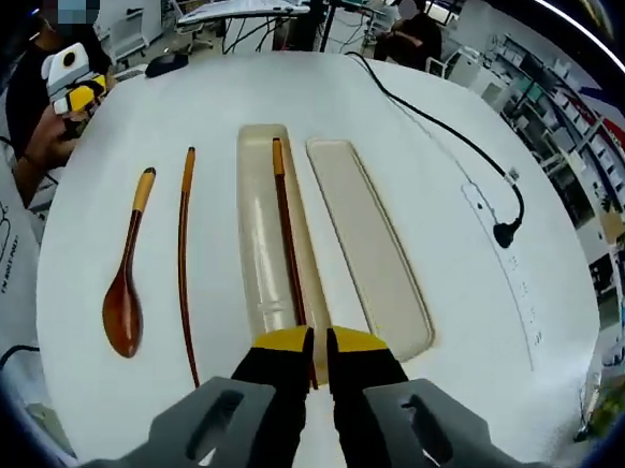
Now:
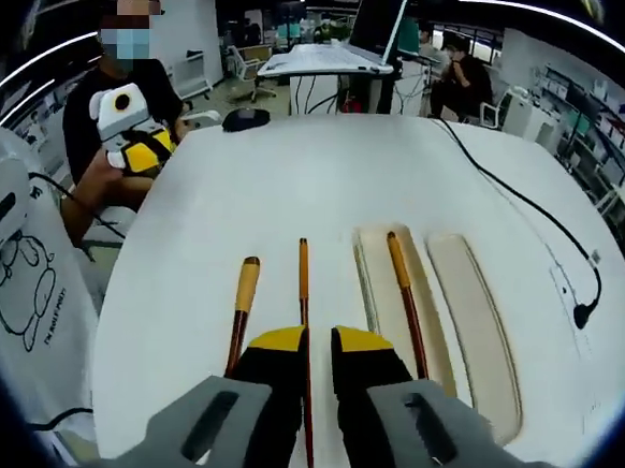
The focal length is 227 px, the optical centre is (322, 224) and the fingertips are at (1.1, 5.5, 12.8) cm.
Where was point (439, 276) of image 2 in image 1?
[317, 173]
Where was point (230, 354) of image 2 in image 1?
[126, 248]
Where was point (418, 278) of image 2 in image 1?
[291, 171]
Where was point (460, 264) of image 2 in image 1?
[343, 166]
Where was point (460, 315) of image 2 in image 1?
[338, 208]
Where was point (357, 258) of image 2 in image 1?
[238, 158]
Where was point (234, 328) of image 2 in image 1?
[130, 224]
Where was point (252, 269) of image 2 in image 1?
[149, 177]
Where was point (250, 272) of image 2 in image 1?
[147, 179]
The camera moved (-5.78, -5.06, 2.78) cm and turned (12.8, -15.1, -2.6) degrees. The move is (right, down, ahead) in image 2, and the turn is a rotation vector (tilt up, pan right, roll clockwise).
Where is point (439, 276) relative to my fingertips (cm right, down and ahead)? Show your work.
In image 1: (317, 173)
Lens distortion: too large to triangulate
Depth by eye ≈ 19.6 cm
Right of the camera ≈ 11.5 cm
Down from the camera ≈ 5.0 cm
From the fingertips = (right, down, depth) − fingertips = (11.5, 5.0, 19.6) − (1.1, 5.5, 12.8) = (10.4, -0.5, 6.8) cm
Between the fingers? no
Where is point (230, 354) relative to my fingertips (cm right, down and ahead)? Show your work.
In image 1: (126, 248)
Lens distortion: too large to triangulate
Depth by eye ≈ 14.1 cm
Right of the camera ≈ -6.9 cm
Down from the camera ≈ 9.8 cm
From the fingertips = (right, down, depth) − fingertips = (-6.9, 9.8, 14.1) − (1.1, 5.5, 12.8) = (-8.0, 4.3, 1.3) cm
Between the fingers? no
